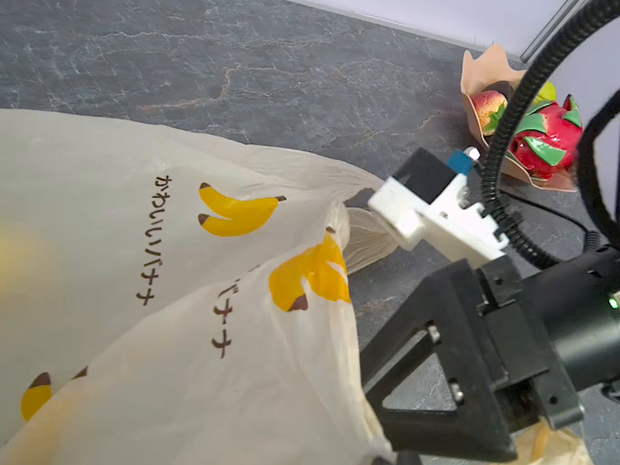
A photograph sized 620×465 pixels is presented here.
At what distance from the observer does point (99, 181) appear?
1.042ft

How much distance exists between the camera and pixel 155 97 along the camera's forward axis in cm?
40.4

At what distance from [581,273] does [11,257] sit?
337 millimetres

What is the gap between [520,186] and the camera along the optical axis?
1.749 ft

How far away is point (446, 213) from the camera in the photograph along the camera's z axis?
0.193 metres

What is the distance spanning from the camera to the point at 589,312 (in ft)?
0.455

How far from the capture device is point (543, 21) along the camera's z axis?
704 mm

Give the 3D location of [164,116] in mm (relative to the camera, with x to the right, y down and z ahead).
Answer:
(-129, -99, 396)

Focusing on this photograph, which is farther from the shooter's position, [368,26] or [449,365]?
[368,26]

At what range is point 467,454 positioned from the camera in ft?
0.386

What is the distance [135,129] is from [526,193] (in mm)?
505

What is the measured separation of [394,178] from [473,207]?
46mm

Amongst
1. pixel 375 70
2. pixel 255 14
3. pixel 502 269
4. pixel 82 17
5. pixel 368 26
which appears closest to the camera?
pixel 502 269

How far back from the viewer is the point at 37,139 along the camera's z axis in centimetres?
32.8

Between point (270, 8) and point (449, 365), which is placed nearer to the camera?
point (449, 365)

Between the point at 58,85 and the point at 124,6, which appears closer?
the point at 58,85

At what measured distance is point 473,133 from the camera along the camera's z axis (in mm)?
499

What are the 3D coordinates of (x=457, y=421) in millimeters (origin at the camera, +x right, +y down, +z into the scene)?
(53, 63, 121)

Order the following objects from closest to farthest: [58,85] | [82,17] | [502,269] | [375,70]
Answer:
[502,269]
[58,85]
[82,17]
[375,70]

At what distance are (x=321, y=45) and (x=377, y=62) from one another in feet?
0.280

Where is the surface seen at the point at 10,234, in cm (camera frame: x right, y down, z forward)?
(-18.8, 0.4, 28.9)

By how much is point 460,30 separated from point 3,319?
738 mm

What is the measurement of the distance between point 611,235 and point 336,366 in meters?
0.137
